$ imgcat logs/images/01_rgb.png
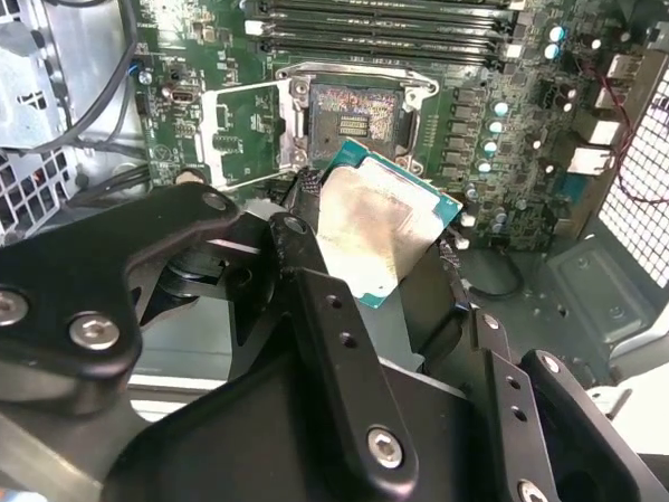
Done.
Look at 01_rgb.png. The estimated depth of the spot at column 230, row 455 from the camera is 58 mm.
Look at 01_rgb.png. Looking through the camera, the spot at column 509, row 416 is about 81 mm away.
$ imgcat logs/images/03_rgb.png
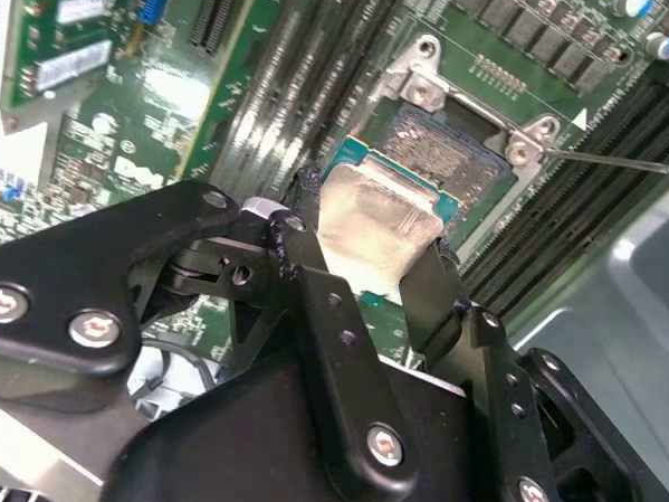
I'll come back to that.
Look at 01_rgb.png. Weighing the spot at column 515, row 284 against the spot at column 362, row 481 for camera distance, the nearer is the spot at column 362, row 481.
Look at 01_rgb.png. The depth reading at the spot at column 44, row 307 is 60 mm.
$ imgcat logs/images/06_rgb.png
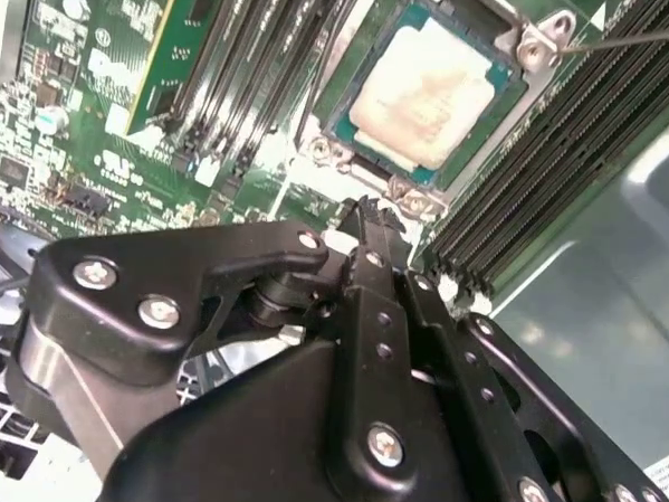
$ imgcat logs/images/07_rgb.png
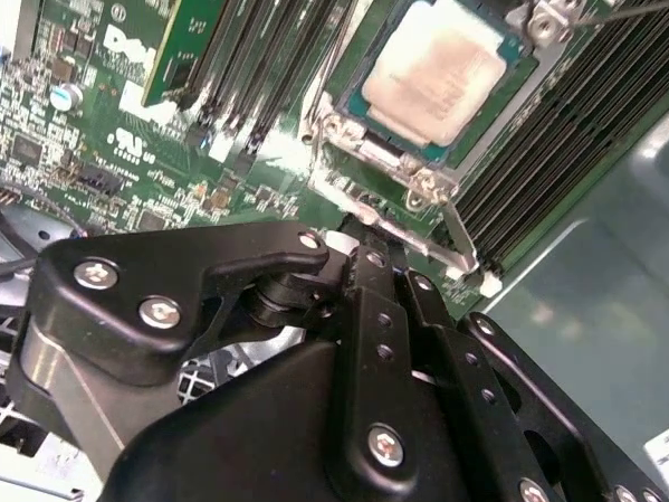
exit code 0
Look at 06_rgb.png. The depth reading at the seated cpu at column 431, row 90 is 159 mm.
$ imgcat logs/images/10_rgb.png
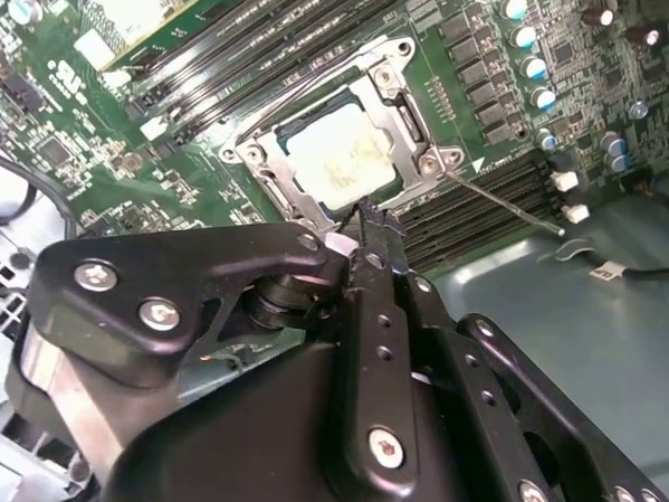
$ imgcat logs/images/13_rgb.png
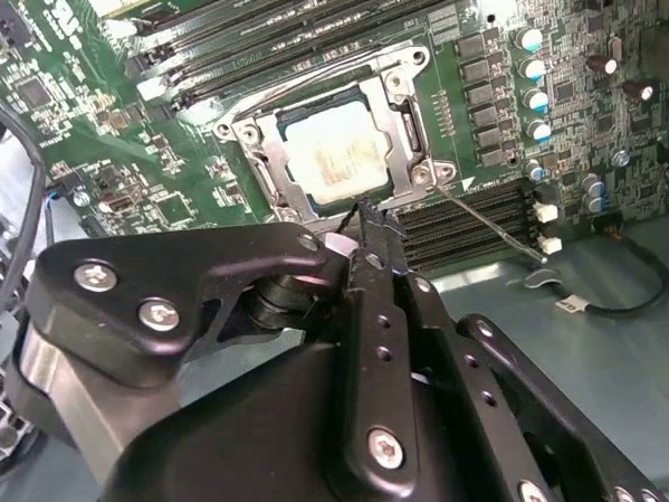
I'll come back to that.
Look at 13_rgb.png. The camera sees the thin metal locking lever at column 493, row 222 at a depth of 230 mm.
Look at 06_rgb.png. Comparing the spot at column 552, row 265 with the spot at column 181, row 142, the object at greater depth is the spot at column 552, row 265.
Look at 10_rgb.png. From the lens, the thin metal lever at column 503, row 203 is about 224 mm away.
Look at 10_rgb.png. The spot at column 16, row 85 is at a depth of 200 mm.
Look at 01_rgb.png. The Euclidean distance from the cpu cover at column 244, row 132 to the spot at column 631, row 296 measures 254 mm.
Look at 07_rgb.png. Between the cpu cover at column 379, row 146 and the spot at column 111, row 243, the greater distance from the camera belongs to the cpu cover at column 379, row 146.
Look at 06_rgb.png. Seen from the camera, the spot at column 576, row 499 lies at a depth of 84 mm.
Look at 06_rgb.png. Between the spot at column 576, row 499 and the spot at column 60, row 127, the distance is 203 mm.
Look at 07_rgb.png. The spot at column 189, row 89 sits 169 mm from the camera.
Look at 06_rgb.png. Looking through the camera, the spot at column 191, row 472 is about 53 mm away.
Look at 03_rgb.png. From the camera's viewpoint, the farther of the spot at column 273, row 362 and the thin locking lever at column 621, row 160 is the thin locking lever at column 621, row 160.
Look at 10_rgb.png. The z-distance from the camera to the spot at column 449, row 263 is 247 mm.
